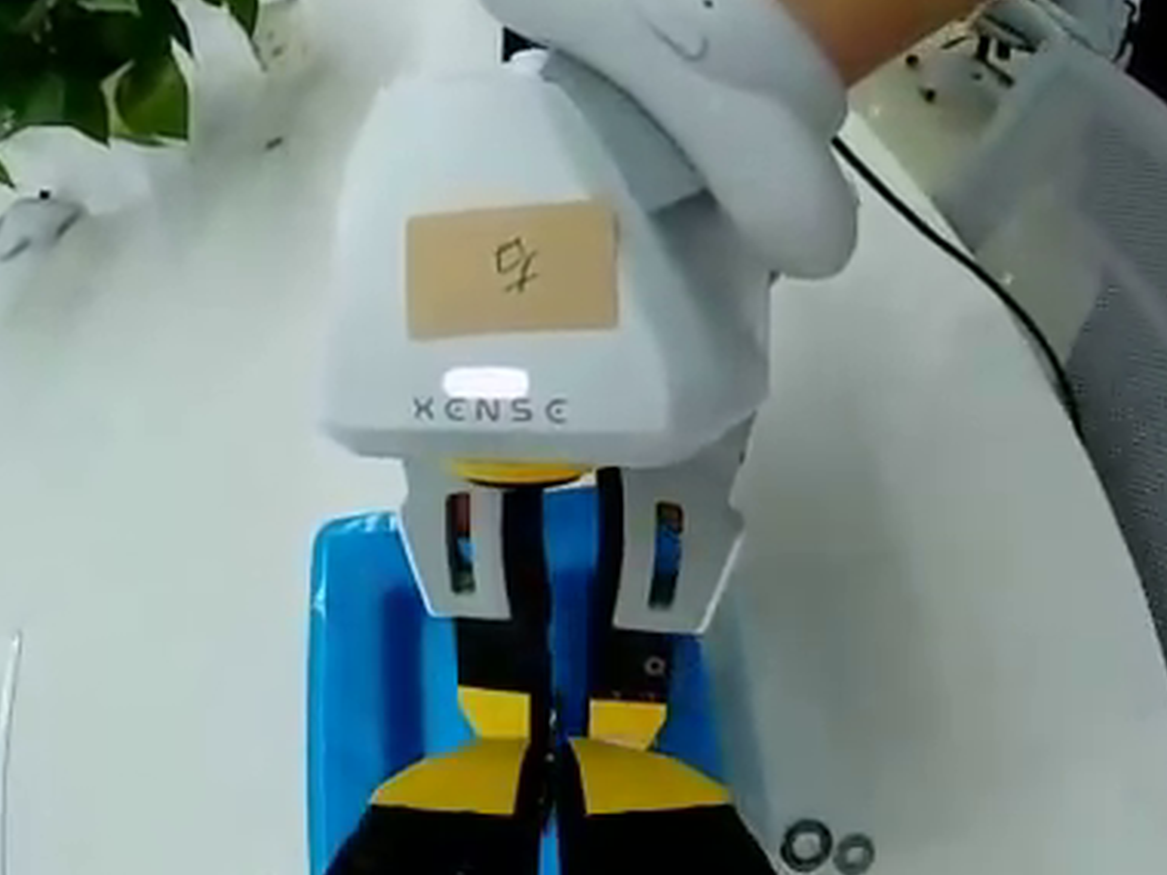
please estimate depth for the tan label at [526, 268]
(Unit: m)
It's about 0.074 m away.
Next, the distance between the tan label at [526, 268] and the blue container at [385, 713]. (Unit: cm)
It comes to 19.7 cm.
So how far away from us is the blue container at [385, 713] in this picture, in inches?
8.7 in, roughly.
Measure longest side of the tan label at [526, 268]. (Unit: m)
Maybe 0.025 m.
